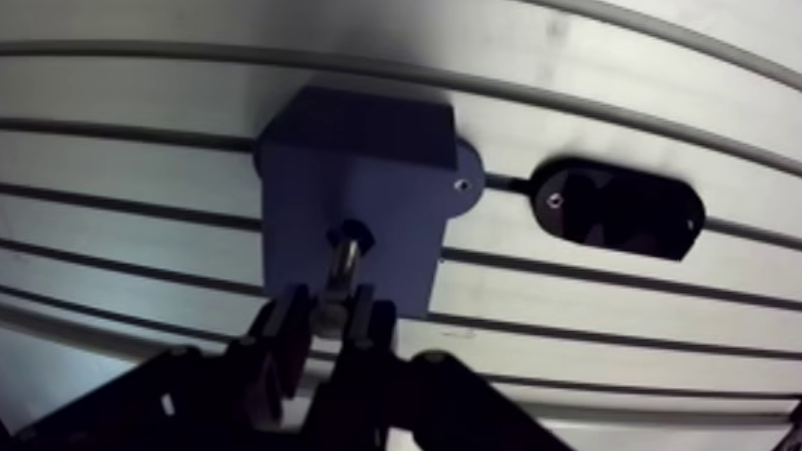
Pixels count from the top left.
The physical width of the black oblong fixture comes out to 5 centimeters.
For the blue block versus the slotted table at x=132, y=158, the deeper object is the slotted table.
